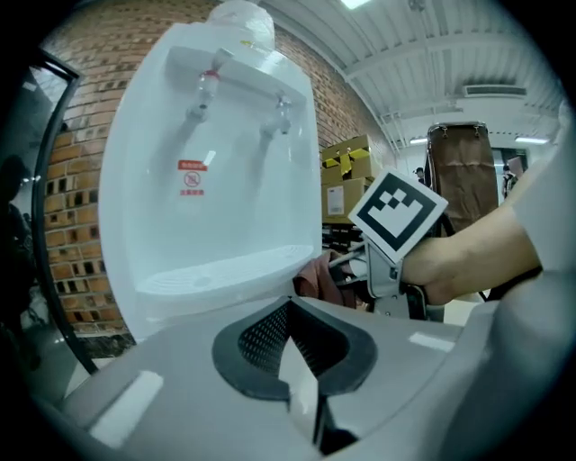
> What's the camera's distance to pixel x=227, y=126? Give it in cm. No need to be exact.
about 15 cm
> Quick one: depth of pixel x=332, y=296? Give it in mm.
about 157 mm
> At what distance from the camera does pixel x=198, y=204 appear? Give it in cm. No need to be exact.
about 14 cm
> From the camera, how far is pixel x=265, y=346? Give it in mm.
about 71 mm
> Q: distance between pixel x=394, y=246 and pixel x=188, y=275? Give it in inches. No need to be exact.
about 8 in
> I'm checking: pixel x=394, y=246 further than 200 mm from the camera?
no
